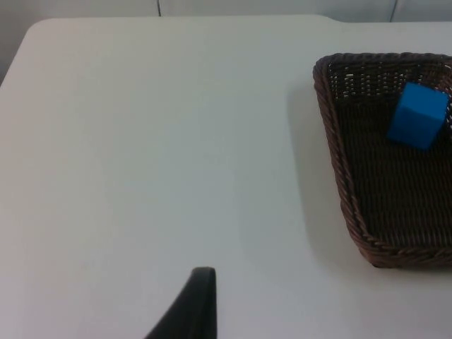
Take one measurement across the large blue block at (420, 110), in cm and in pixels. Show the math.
Actual span ≈ 7.0 cm
Endpoints: (409, 145), (428, 88)
Apparent span = √((428 − 409)² + (145 − 88)²) = 60 px
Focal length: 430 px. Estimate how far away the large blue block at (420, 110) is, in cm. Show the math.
Depth = focal length × actual span ÷ apparent span = 430 × 7.0 ÷ 60 = 50.2 cm
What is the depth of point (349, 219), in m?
0.40
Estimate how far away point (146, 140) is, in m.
0.55
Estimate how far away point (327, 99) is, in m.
0.50
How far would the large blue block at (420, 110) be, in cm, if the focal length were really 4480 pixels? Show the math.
Depth = focal length × actual span ÷ apparent span = 4480 × 7.0 ÷ 60 = 522.7 cm
